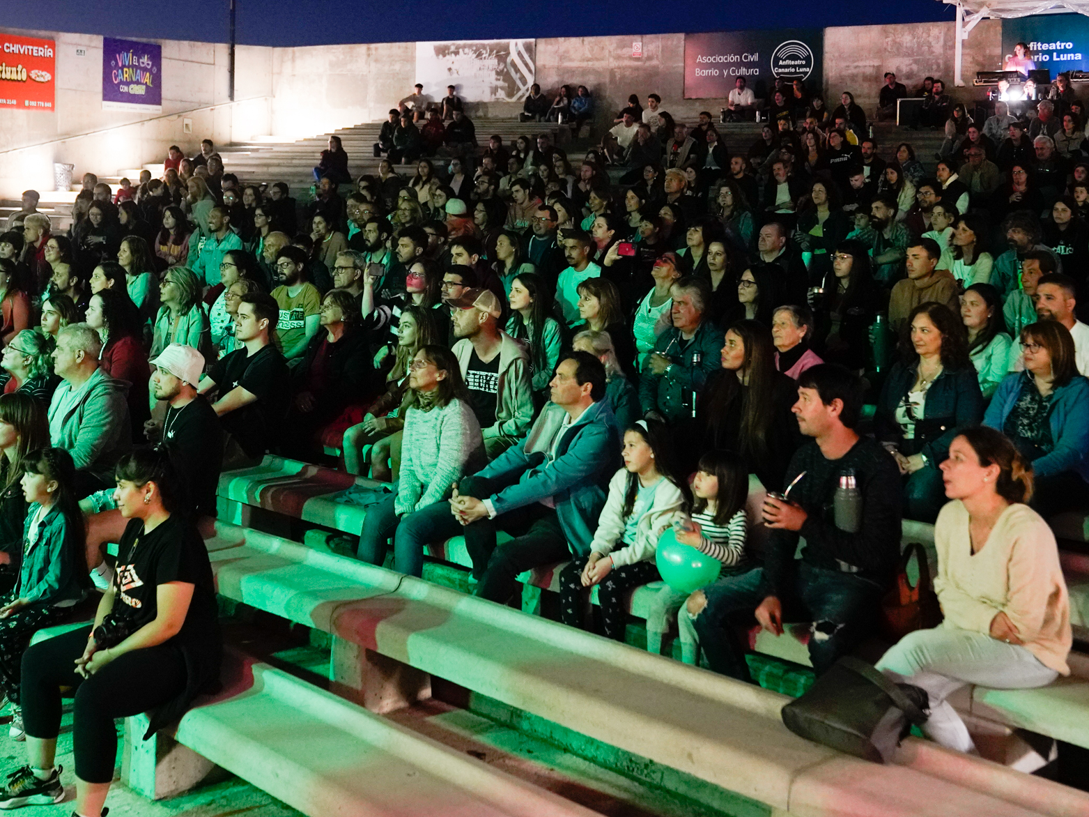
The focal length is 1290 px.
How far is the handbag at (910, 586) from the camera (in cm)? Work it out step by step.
Endpoints: (904, 546), (921, 629)
Actual size: about 28.4 cm
Apparent size = sqrt((921 - 904)^2 + (629 - 546)^2) = 85 px
Depth = focal length * actual size / apparent size = 1290 * 28.4 / 85 = 431.0 cm
